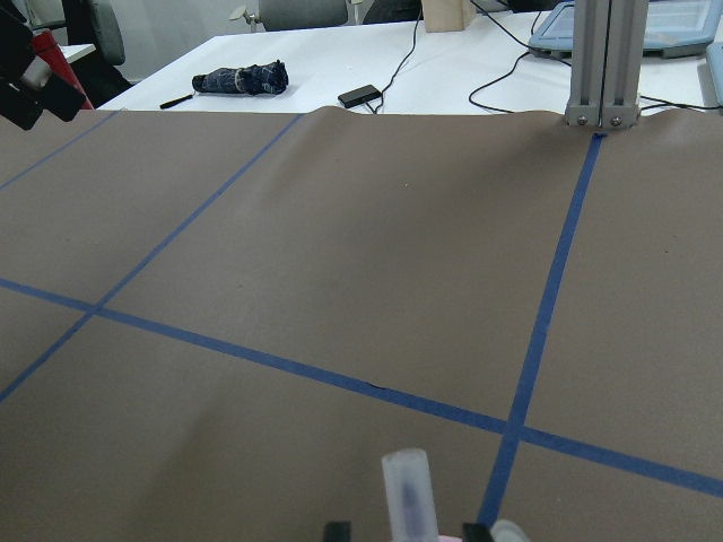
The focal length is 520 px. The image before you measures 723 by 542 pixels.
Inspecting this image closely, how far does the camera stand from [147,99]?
126.5 centimetres

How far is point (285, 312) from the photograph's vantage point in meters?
0.444

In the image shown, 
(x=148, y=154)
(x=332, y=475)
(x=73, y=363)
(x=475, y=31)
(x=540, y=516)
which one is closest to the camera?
(x=540, y=516)

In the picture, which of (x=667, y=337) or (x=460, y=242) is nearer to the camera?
(x=667, y=337)

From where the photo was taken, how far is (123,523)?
0.330 metres

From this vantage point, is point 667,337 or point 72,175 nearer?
point 667,337

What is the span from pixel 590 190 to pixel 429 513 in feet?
1.251

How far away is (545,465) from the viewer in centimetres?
30.0

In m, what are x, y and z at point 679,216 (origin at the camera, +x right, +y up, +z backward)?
(0.261, 0.043, -0.427)

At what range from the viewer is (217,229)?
0.565 m

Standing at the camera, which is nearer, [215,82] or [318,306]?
[318,306]

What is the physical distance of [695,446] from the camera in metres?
0.290

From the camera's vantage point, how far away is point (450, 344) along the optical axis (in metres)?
0.380

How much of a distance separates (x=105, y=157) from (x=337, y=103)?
0.437 m

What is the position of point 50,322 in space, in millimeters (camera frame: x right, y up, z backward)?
(-302, -52, -505)

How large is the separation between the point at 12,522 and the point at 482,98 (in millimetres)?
845

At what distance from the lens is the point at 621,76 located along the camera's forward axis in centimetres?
50.5

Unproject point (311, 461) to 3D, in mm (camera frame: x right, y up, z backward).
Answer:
(-32, -123, -334)

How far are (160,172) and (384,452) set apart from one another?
531 mm

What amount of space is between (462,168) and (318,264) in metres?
0.191

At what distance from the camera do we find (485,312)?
396mm

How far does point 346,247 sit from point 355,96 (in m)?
0.593

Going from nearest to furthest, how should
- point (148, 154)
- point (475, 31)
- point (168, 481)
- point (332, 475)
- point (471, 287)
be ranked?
1. point (332, 475)
2. point (168, 481)
3. point (471, 287)
4. point (148, 154)
5. point (475, 31)
